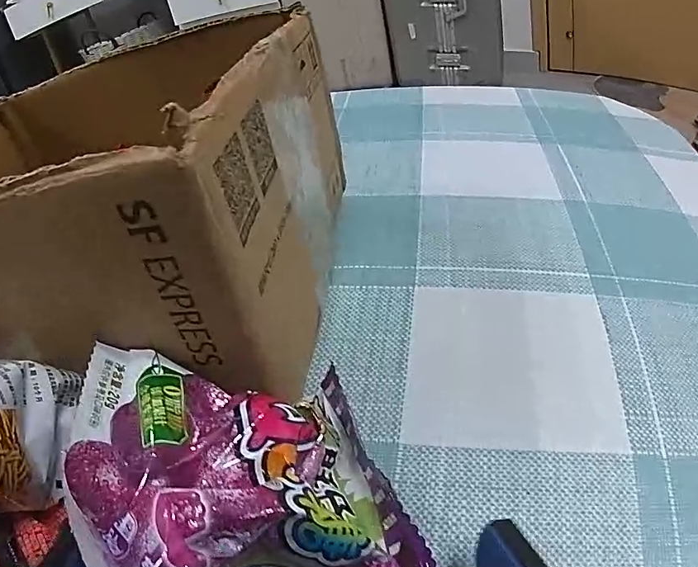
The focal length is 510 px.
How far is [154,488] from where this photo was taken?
8.9cm

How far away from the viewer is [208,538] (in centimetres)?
8.3

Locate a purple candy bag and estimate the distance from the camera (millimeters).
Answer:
(235, 506), 88 millimeters

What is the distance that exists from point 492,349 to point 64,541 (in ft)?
0.496

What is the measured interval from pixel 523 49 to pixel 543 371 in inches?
85.53

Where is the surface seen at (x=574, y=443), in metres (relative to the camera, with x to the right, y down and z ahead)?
(0.074, 0.048, 0.146)

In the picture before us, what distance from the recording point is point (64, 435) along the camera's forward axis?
122 millimetres

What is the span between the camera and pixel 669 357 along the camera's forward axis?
0.548ft

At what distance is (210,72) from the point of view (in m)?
0.230

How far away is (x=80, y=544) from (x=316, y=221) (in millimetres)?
145

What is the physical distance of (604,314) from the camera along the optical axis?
0.188m

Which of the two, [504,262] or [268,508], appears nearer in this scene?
[268,508]

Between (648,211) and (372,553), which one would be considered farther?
(648,211)

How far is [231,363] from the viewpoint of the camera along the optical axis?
0.131m

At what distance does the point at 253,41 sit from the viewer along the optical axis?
8.61 inches

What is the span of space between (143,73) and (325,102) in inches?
3.82

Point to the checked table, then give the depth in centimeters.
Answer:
(640, 347), 17.3 centimeters

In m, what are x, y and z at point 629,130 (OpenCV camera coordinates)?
(0.208, -0.123, 0.327)

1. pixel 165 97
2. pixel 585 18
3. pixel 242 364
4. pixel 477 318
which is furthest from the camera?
pixel 585 18
